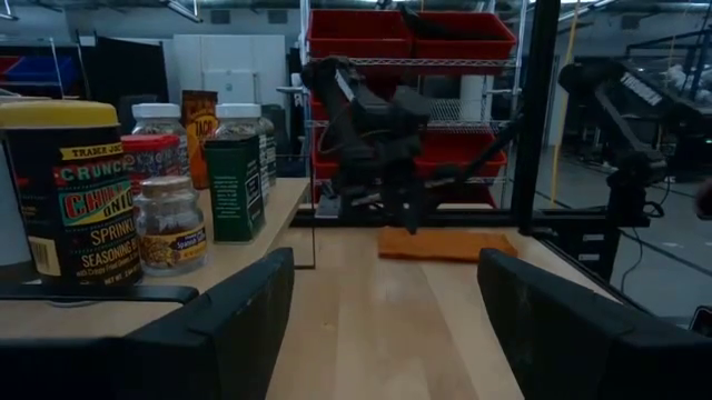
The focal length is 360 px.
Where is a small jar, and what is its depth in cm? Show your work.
Pixel: (169, 220)
Opposite edges: (163, 177), (176, 274)
Size in the image = sqrt((176 - 163)**2 + (274 - 177)**2) = 98 px
Real size ~ 6.4 cm
Depth = focal length * real size / size in the image = 360 * 6.4 / 98 = 23.5 cm
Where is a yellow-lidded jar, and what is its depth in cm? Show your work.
Pixel: (60, 133)
Opposite edges: (54, 101), (90, 283)
Size in the image = sqrt((90 - 54)**2 + (283 - 101)**2) = 186 px
Real size ~ 9.9 cm
Depth = focal length * real size / size in the image = 360 * 9.9 / 186 = 19.2 cm
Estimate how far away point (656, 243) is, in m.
2.92
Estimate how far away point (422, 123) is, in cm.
57.5
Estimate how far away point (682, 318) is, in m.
1.95
